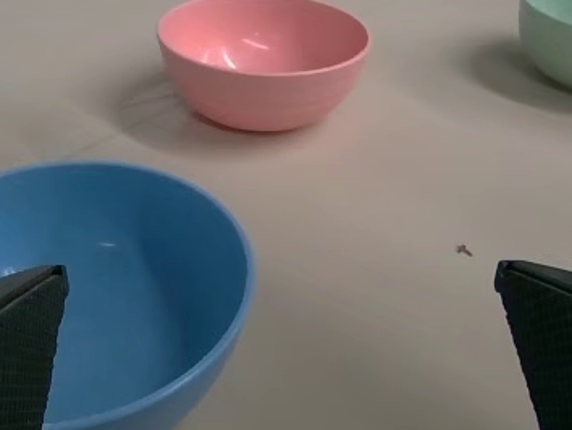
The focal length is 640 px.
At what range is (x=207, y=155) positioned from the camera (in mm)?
352

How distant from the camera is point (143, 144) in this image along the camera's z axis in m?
0.358

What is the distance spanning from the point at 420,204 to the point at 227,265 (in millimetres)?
137

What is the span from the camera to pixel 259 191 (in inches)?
12.90

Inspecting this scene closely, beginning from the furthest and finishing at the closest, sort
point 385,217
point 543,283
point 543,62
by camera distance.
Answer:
point 543,62
point 385,217
point 543,283

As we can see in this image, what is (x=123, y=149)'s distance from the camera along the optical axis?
0.352 m

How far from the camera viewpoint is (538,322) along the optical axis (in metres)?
0.095

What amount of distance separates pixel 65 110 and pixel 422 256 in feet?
0.758

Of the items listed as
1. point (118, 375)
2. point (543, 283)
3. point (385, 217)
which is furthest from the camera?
point (385, 217)

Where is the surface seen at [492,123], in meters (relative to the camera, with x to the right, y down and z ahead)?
(0.125, -0.056, 0.402)

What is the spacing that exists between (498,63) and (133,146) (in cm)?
27.4

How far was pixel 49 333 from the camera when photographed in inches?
3.54

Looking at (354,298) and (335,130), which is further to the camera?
(335,130)

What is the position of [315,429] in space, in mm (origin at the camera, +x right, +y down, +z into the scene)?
(10, 73, 217)

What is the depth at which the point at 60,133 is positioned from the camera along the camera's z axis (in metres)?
0.362

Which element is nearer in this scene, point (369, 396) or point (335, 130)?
point (369, 396)

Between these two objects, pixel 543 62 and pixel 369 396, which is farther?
pixel 543 62

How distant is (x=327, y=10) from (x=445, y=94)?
0.095m

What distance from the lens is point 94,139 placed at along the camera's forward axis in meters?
0.358

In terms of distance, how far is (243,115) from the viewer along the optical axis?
353mm

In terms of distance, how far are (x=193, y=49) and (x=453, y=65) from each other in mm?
188

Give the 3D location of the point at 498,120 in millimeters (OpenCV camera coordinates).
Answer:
(130, -58, 406)

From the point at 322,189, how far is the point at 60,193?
13.5 cm
